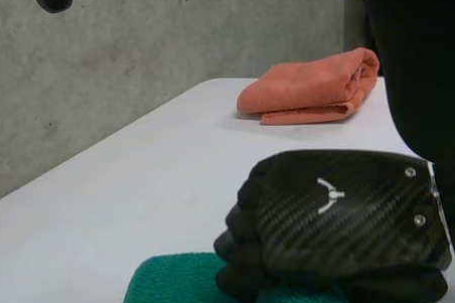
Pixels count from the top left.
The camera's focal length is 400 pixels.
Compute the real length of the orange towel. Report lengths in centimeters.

25.1

